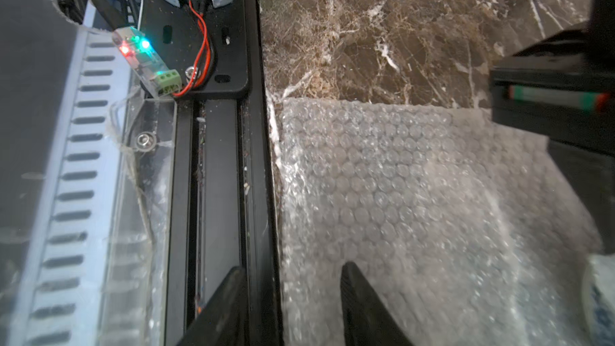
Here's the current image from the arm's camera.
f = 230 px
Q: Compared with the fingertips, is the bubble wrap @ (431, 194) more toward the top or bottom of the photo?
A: top
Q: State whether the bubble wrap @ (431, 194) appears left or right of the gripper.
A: right
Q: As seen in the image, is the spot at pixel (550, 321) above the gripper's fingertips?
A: no
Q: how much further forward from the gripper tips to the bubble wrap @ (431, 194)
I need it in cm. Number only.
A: 7
